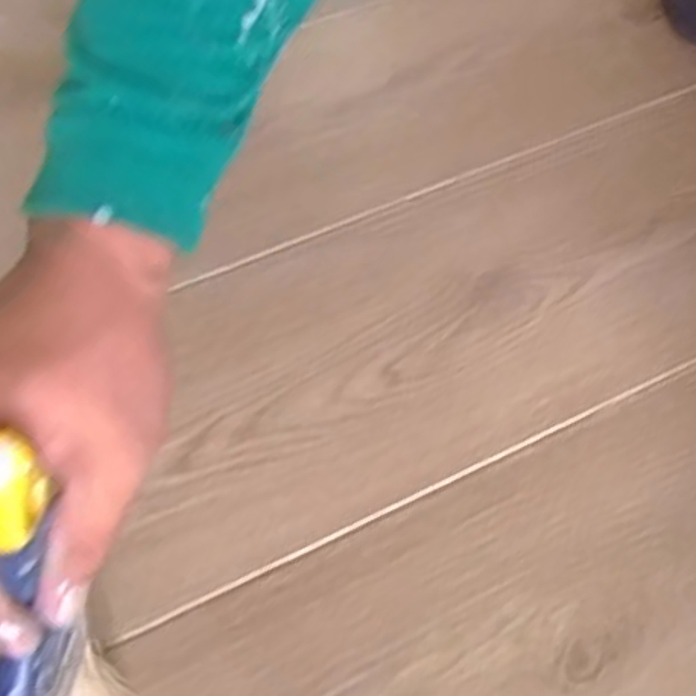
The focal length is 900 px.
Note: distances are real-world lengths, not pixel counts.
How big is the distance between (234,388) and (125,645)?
0.511 ft

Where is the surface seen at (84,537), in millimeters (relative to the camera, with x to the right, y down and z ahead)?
(-91, 67, 341)

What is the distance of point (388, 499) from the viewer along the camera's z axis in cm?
51.1

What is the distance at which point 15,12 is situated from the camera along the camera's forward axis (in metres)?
0.78

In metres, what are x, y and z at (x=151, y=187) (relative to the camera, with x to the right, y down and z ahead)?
(-0.069, -0.058, 0.343)

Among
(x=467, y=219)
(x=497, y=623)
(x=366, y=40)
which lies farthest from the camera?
(x=366, y=40)

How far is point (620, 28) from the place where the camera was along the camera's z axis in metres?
0.70

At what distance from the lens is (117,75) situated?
0.34 meters

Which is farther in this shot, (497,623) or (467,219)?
(467,219)

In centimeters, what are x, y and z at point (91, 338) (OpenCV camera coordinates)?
(-8.5, -0.3, 32.7)

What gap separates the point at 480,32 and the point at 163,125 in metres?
0.45

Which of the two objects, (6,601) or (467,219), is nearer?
(6,601)

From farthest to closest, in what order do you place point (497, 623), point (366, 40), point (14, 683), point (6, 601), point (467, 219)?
1. point (366, 40)
2. point (467, 219)
3. point (497, 623)
4. point (14, 683)
5. point (6, 601)

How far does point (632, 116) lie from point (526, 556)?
0.36 metres

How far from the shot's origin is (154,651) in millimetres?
485

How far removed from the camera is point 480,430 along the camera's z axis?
527 mm

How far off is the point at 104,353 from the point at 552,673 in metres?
0.27

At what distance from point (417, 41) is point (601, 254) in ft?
0.82

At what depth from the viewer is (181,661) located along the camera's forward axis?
48.0cm

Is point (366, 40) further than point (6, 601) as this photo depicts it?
Yes

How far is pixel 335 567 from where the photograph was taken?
494 mm

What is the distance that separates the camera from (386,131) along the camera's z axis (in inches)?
26.27

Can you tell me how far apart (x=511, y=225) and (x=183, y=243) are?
30.2 centimetres
